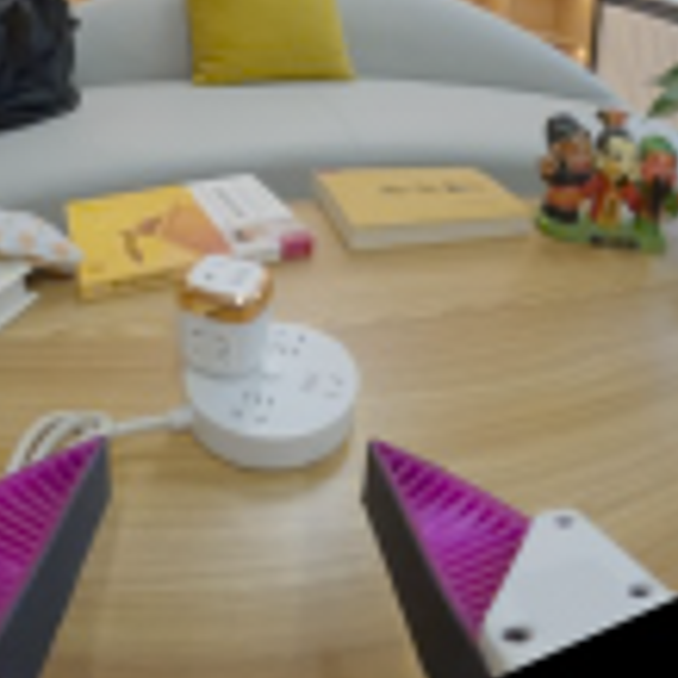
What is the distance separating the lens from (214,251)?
0.43 metres

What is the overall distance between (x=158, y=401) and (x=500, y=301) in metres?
0.28

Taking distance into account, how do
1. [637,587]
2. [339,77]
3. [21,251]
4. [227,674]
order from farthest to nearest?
1. [339,77]
2. [21,251]
3. [227,674]
4. [637,587]

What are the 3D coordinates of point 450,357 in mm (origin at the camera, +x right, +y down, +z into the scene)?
(79, 15, 378)

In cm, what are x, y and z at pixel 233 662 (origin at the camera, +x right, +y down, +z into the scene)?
(-3.7, 14.2, 20.1)

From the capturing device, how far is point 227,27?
1089 mm

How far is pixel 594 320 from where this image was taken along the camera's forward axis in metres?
0.42

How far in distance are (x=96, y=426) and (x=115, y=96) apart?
3.352 feet

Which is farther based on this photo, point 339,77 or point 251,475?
point 339,77

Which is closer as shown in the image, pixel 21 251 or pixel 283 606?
pixel 283 606

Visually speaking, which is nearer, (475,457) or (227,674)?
(227,674)

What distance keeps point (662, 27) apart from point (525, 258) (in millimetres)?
2563

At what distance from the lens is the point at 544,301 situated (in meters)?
0.44

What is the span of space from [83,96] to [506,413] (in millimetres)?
1138

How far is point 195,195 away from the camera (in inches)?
19.88

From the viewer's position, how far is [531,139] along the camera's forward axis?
3.210ft

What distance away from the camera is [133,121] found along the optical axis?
0.89 m

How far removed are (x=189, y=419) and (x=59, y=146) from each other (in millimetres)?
713

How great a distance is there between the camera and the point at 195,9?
1.09 m

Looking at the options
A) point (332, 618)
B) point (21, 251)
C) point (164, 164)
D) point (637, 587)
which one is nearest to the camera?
point (637, 587)

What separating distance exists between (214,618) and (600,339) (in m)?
0.34

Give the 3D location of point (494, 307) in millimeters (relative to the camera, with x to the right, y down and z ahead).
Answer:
(127, -21, 431)

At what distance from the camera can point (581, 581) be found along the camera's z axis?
89mm
